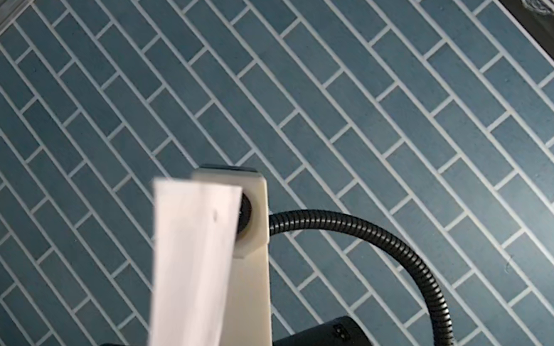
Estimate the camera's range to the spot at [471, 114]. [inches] 29.8
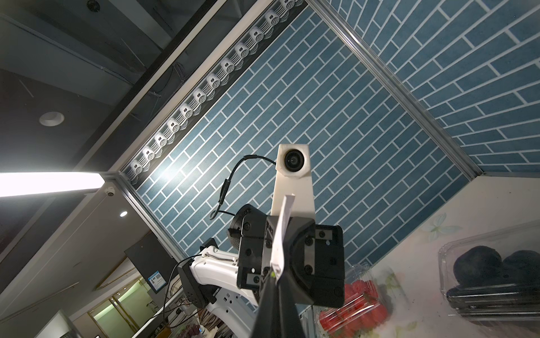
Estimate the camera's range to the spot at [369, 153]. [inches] 27.8
